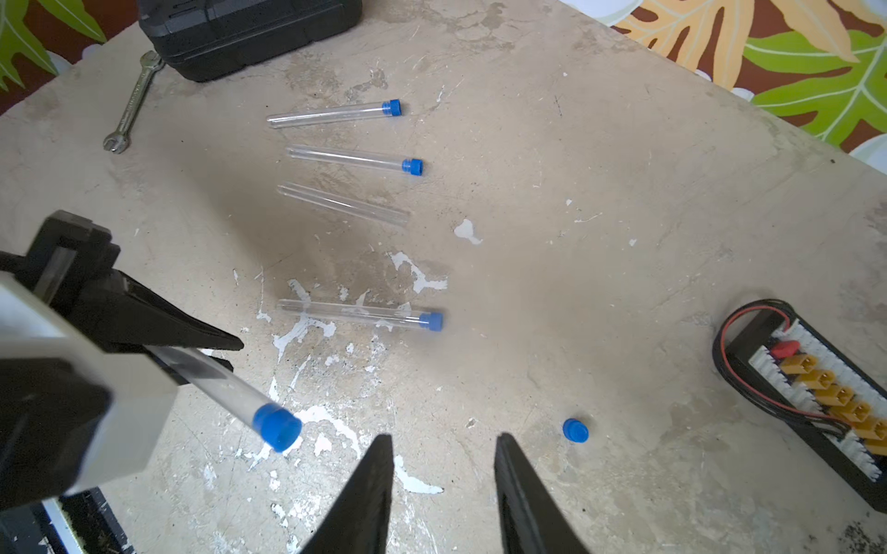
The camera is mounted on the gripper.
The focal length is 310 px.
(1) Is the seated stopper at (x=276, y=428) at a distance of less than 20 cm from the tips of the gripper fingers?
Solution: yes
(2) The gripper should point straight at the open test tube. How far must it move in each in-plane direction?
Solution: 10.9 cm to the left, 0.2 cm up
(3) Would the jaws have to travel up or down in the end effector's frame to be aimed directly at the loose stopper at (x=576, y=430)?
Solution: down
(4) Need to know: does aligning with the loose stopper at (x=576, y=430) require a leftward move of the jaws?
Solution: no
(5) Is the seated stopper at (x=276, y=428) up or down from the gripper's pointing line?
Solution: down
